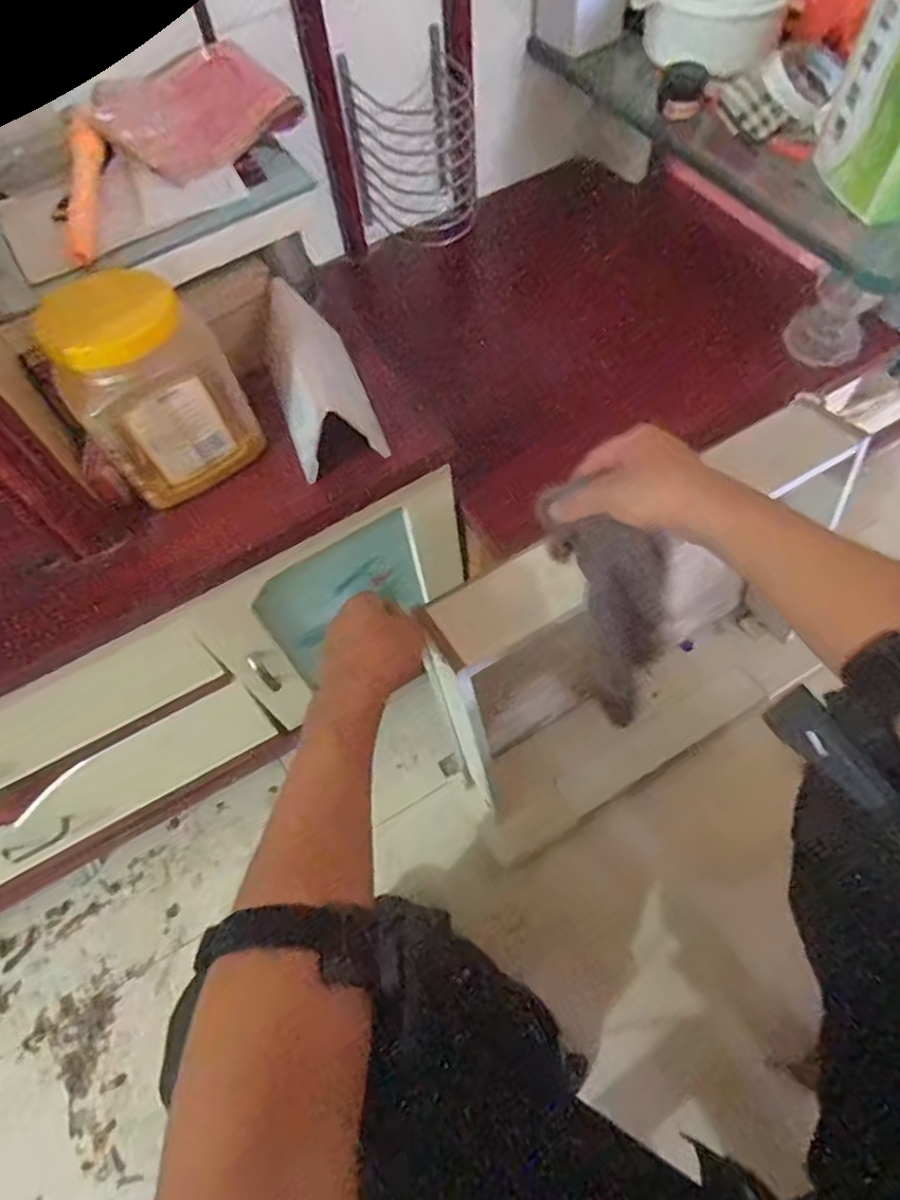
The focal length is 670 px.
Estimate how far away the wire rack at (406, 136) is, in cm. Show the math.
Edge pixels: (429, 24), (461, 237)
True span ≈ 24.4 cm
Span in the image = sqrt((461 - 429)^2 + (237 - 24)^2) = 215 px
Depth = focal length * true span / span in the image = 670 * 24.4 / 215 = 76.0 cm
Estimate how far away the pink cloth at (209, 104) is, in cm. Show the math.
Edge pixels: (114, 146), (277, 77)
True span ≈ 15.0 cm
Span in the image = sqrt((277 - 114)^2 + (146 - 77)^2) = 177 px
Depth = focal length * true span / span in the image = 670 * 15.0 / 177 = 56.8 cm
